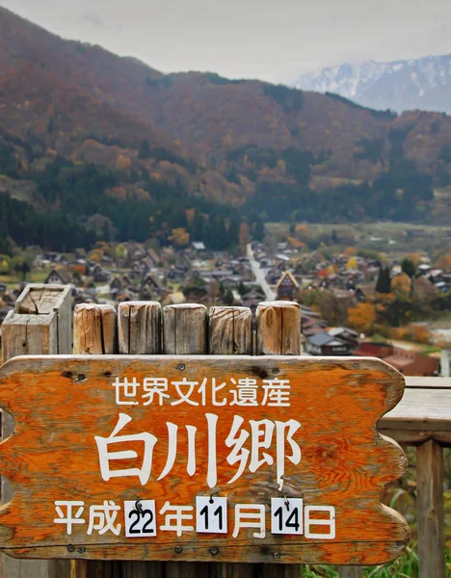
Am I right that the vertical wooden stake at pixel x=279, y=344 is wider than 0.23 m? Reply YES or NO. NO
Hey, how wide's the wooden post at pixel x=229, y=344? 0.1 m
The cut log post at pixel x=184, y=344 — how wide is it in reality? 0.1 m
